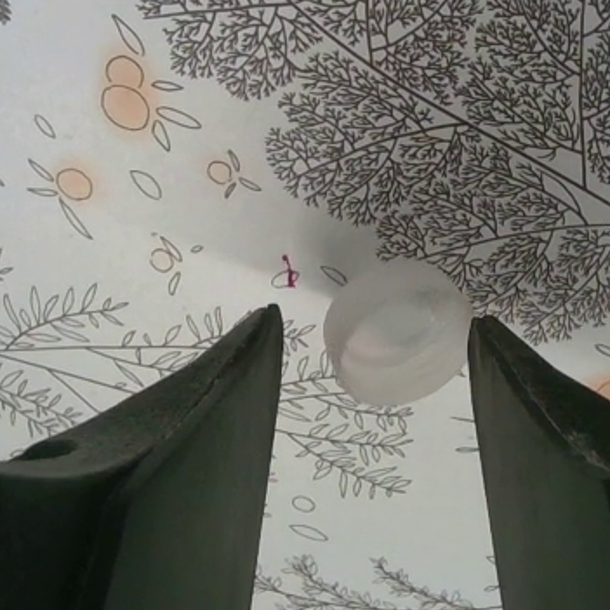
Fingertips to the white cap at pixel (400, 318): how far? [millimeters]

~6 millimeters.

